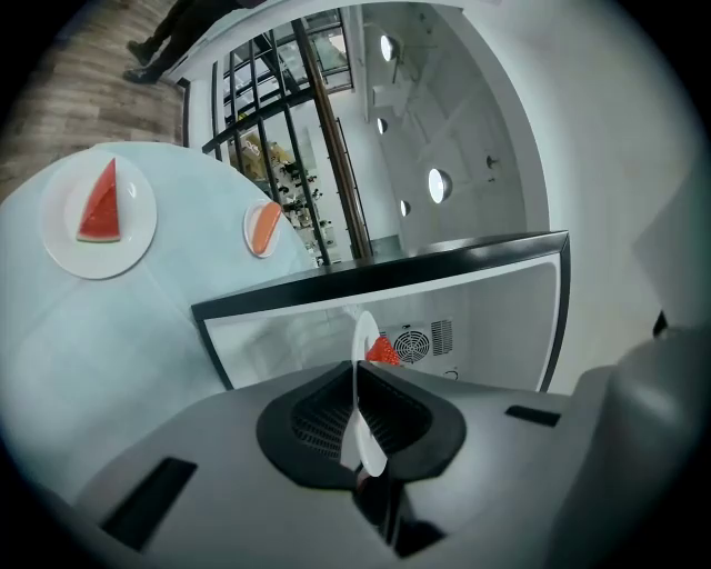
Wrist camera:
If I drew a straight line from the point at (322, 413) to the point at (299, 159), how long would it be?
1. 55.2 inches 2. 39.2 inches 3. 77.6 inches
2
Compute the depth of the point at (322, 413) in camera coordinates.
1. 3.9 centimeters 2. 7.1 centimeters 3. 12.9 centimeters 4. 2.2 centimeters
2
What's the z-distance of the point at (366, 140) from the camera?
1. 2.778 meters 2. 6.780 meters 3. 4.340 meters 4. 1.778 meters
3
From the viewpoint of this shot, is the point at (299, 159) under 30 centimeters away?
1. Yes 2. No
2
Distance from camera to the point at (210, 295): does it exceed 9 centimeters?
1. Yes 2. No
1
